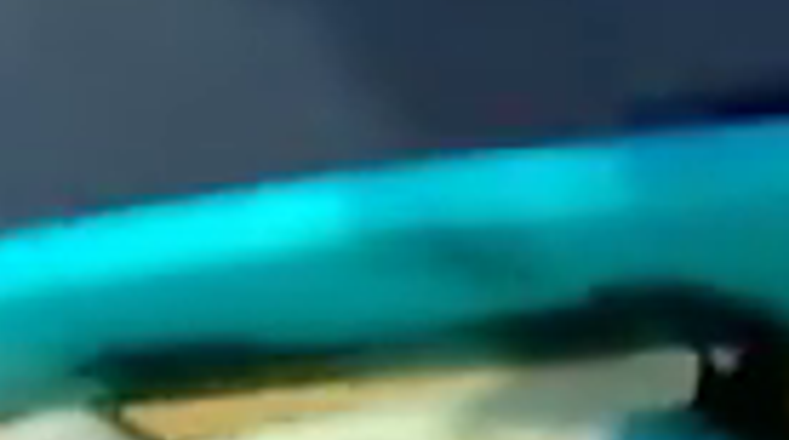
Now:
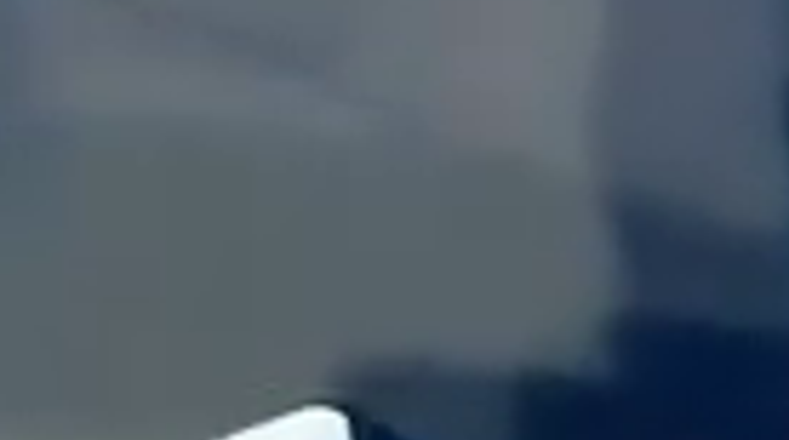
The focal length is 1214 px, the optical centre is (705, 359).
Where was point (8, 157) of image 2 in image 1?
out of view
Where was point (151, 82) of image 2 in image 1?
out of view
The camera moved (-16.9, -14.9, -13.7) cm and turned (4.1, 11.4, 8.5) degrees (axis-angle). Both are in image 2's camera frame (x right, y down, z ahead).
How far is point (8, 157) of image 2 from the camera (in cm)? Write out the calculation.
Match in image 1: out of view, so can't triangulate
Estimated depth ~ 40.7 cm
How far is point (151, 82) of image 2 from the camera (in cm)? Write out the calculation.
Match in image 1: out of view, so can't triangulate
Estimated depth ~ 42.0 cm
